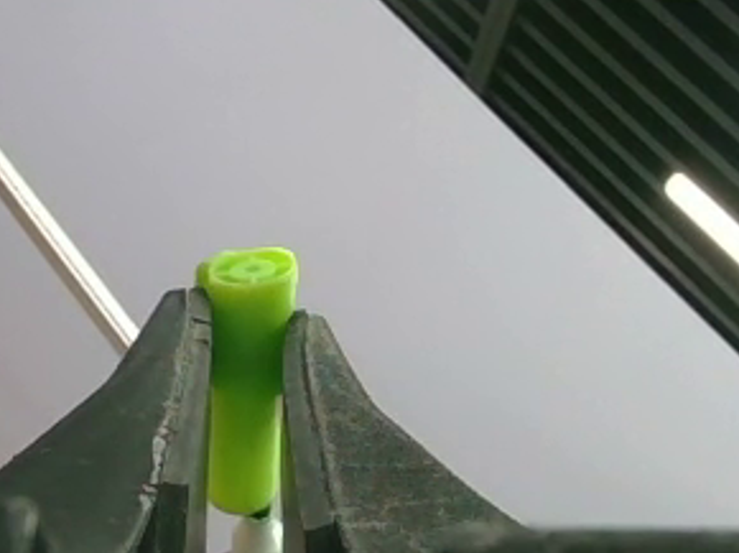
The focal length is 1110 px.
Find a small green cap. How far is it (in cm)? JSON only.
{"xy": [245, 276], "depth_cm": 13.6}
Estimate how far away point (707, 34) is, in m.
2.462
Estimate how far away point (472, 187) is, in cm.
95.8
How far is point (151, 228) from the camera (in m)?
0.950
